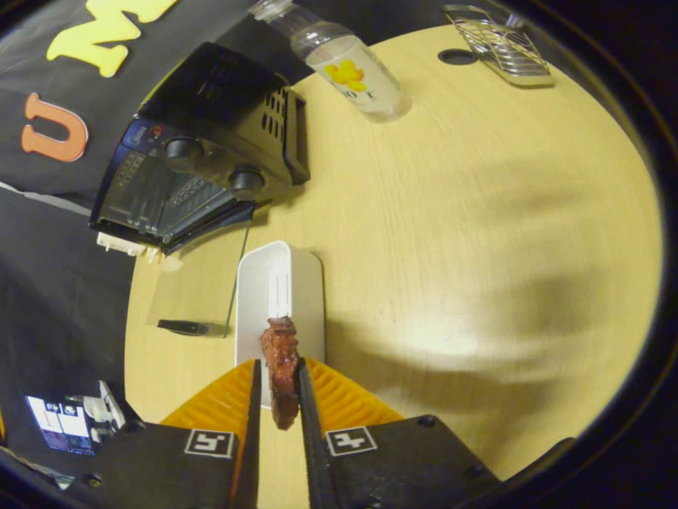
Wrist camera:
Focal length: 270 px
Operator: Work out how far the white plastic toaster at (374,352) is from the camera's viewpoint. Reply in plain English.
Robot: This image doesn't seem to have a white plastic toaster in it.
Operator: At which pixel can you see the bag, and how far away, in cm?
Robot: I can't see the bag here.
Operator: So how far is the surface at (431,348) from the oven at (206,157)? Reply in plain English.
Robot: The vector from the surface at (431,348) to the oven at (206,157) has a length of 26.4 centimetres.
